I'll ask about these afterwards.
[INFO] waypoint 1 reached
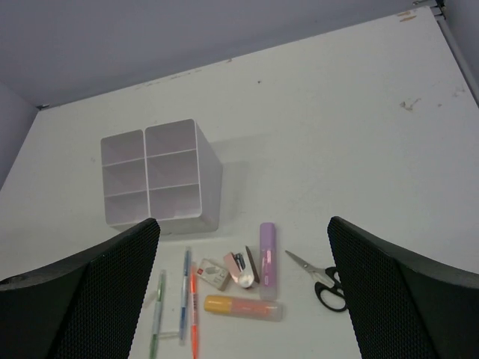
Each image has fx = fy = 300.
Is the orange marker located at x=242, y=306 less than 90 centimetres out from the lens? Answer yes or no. yes
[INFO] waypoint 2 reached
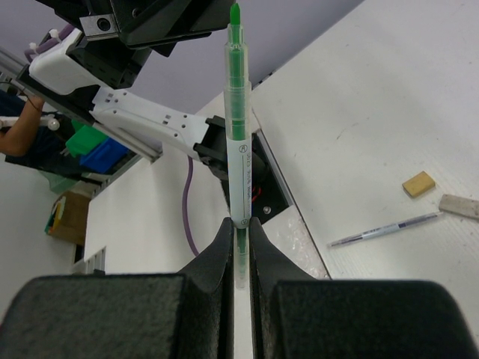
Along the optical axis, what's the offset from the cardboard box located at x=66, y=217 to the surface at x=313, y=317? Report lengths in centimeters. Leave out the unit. -212.2
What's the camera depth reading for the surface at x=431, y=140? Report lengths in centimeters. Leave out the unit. 40.5
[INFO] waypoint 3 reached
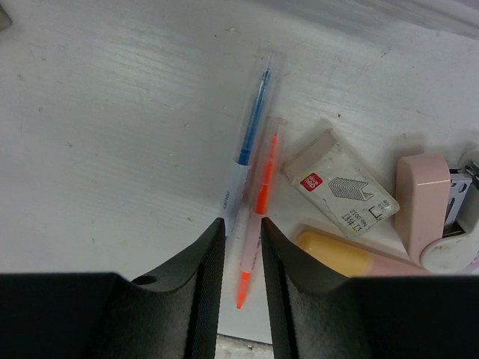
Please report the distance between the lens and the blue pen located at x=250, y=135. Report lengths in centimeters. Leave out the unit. 14.0
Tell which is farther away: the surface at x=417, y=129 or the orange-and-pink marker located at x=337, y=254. orange-and-pink marker located at x=337, y=254
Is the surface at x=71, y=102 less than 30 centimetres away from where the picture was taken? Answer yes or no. yes
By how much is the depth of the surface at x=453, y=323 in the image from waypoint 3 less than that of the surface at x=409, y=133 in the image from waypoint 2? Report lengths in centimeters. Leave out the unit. 39.7
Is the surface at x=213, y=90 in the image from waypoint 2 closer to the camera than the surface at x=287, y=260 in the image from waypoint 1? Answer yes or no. no
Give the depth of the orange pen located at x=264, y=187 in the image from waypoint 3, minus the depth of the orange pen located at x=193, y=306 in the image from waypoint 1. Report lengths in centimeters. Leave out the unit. -29.8
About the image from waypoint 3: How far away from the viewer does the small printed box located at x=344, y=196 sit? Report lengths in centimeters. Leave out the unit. 14.3
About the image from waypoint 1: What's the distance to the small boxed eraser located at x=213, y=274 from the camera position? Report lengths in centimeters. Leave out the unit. 46.1
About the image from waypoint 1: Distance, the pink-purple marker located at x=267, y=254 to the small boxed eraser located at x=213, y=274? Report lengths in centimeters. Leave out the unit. 9.1
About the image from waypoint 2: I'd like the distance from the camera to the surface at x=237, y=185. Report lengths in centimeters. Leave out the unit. 12.9
